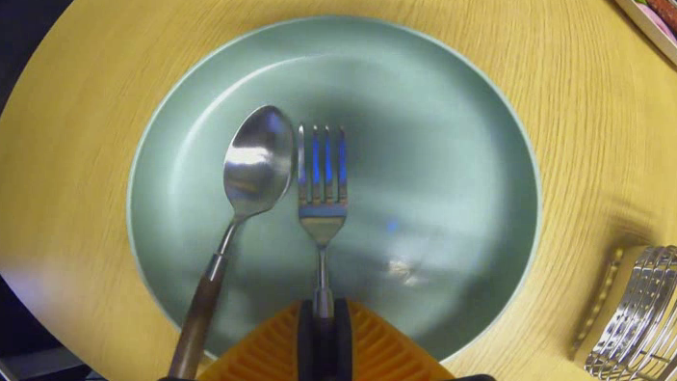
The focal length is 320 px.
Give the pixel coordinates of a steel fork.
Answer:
[322,182]

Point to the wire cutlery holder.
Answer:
[663,320]

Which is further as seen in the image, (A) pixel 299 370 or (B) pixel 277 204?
(B) pixel 277 204

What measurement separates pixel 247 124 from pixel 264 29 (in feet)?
0.192

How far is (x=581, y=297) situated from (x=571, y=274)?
0.021m

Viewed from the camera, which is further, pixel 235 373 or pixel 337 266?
pixel 337 266

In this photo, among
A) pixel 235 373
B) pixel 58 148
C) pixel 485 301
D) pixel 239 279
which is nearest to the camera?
pixel 235 373

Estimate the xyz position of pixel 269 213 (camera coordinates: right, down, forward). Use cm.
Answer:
(-3.5, 1.3, 15.5)

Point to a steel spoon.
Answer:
(256, 163)

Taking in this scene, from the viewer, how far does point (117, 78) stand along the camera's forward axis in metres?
0.187

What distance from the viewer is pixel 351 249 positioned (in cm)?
14.9

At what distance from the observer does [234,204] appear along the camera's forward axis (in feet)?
0.504

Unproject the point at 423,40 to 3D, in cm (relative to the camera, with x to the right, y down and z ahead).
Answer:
(4.3, -8.5, 13.6)

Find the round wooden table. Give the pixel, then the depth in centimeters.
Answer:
(109,65), 19.1 centimeters

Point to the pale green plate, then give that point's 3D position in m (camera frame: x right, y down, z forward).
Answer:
(436, 113), at (0.051, -0.045, 0.153)

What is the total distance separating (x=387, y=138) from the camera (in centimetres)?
15.5

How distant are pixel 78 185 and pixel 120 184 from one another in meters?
0.050

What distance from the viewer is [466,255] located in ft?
0.470

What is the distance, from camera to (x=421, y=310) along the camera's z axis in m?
0.141

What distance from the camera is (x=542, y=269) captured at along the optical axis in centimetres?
14.4

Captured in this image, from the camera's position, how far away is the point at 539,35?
165 millimetres

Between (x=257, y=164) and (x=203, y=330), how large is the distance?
0.099 meters
